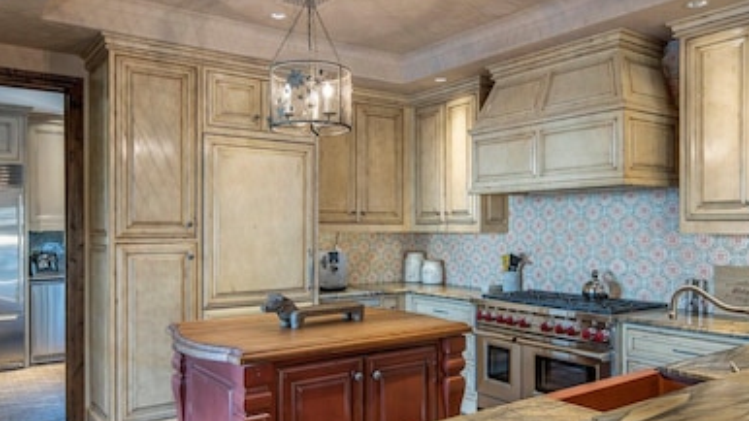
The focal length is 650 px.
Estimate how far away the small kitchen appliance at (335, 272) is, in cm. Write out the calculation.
Endpoints: (333, 248), (333, 291)
True size ≈ 33.6 cm
Size in the image = 291 - 248 = 43 px
Distance from the camera = focal length · true size / size in the image = 650 · 33.6 / 43 = 507.9 cm
